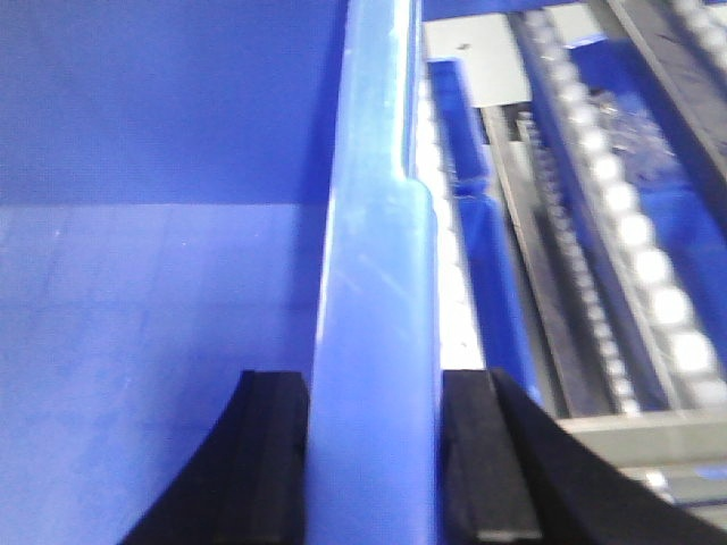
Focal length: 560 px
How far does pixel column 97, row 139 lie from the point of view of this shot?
273 mm.
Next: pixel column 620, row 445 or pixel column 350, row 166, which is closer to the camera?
Pixel column 350, row 166.
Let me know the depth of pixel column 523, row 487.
80 mm.
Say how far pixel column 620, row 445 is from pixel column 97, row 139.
331 mm.
